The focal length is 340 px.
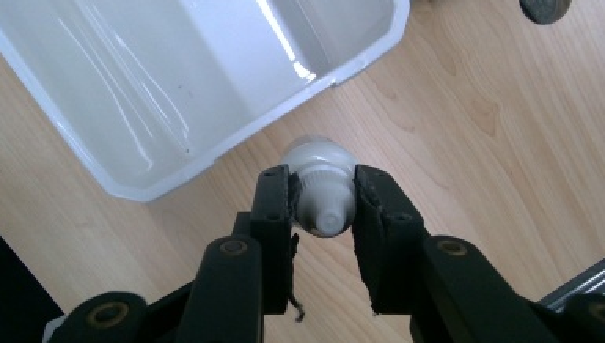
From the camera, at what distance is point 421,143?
0.309 m

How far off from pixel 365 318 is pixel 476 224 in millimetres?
137

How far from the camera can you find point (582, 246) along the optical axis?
0.336m

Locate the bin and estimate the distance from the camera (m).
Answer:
[186, 103], 0.283 m

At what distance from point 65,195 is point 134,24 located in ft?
0.508

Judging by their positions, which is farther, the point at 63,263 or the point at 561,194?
the point at 561,194

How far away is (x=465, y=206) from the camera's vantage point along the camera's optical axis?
319 millimetres

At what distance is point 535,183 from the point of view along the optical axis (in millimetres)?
324

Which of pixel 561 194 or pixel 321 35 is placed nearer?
pixel 321 35

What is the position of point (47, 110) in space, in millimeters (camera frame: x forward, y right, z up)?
(154, -117, 28)

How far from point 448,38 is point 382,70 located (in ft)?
0.212

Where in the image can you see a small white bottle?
(319, 164)

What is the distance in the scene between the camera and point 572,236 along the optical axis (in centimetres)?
33.3

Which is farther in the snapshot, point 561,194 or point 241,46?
point 561,194

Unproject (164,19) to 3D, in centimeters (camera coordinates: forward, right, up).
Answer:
(27.5, -11.2, 12.3)

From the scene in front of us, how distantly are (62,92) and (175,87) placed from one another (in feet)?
0.389

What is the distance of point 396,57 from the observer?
0.979ft

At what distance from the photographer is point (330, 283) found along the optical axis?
31.4 centimetres

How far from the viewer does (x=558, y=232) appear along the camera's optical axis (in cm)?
33.1
